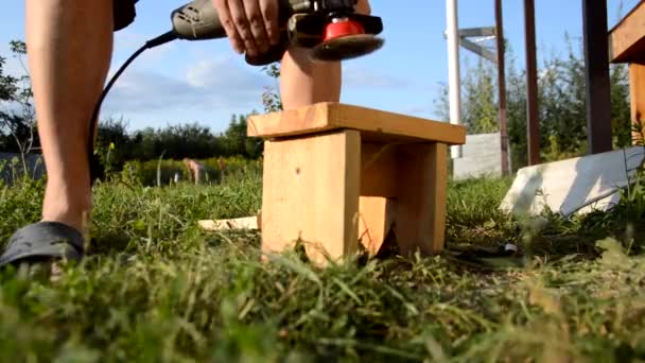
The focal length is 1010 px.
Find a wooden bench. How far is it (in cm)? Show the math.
Pixel: (353, 179)
Edges: (264, 179), (447, 182)
Span in the image = sqrt((447 - 264)^2 + (182 - 179)^2) = 183 px
Real span: about 31.0 cm
Distance from the camera = focal length * real span / span in the image = 1010 * 31.0 / 183 = 171.1 cm
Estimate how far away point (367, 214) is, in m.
1.89
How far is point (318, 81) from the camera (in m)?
2.06
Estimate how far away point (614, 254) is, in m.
1.60
